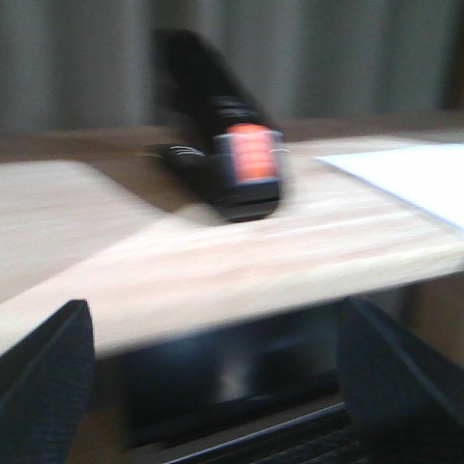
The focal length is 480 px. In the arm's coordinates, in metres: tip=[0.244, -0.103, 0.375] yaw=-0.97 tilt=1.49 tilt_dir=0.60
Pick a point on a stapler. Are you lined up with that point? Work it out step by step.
Stapler: pixel (229, 154)
Going straight down, the gripper lands at: (211, 444)
Gap right in the picture ≈ 0.008 m
Gap up in the picture ≈ 0.137 m
Picture right, in the arm's axes = (cos(yaw), sin(yaw)) = (cos(-0.97), sin(-0.97)) = (0.565, -0.825)
Picture up, in the arm's axes = (-sin(yaw), cos(yaw)) = (0.825, 0.565)
Move = gap right × picture right + gap up × picture up = 0.008 × (0.565, -0.825) + 0.137 × (0.825, 0.565) = (0.118, 0.071) m
New position = tip + move = (0.244, -0.103) + (0.118, 0.071) = (0.362, -0.032) m
Distance to move = √(0.118² + 0.071²) = 0.138 m
Lined up (within 0.02 m)? 0.138 ≥ 0.02, so no
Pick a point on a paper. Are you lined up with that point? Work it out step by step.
Paper: pixel (461, 193)
Going straight down, the gripper lands at: (211, 444)
Gap right in the picture ≈ 0.171 m
Gap up in the picture ≈ 0.202 m
Picture right, in the arm's axes = (cos(yaw), sin(yaw)) = (cos(-0.97), sin(-0.97)) = (0.565, -0.825)
Picture up, in the arm's axes = (-sin(yaw), cos(yaw)) = (0.825, 0.565)
Move = gap right × picture right + gap up × picture up = 0.171 × (0.565, -0.825) + 0.202 × (0.825, 0.565) = (0.263, -0.027) m
New position = tip + move = (0.244, -0.103) + (0.263, -0.027) = (0.507, -0.130) m
Distance to move = √(0.263² + (-0.027)²) = 0.264 m
Lined up (within 0.02 m)? 0.264 ≥ 0.02, so no
